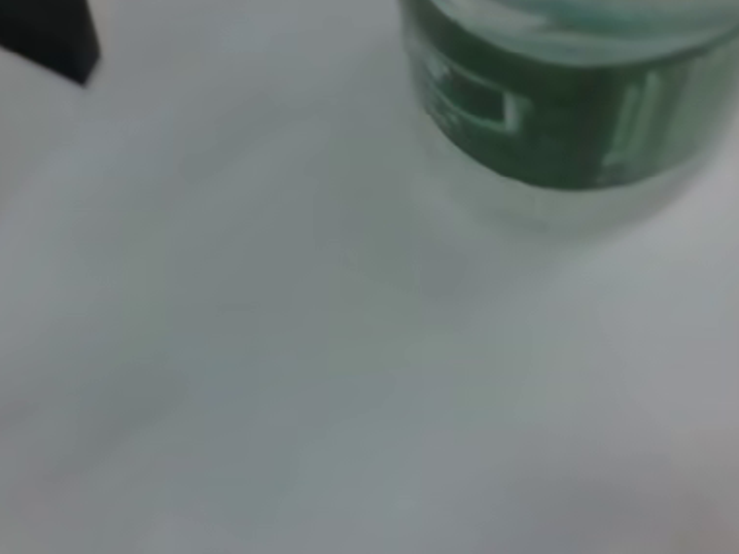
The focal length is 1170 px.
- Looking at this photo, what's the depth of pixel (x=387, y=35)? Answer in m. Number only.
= 0.240
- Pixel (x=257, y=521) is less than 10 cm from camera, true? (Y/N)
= N.
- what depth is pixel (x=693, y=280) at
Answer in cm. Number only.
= 22.2
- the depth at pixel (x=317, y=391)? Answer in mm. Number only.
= 224
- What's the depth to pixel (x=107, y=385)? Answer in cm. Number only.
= 22.8
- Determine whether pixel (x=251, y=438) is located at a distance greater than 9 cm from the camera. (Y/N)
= Y.
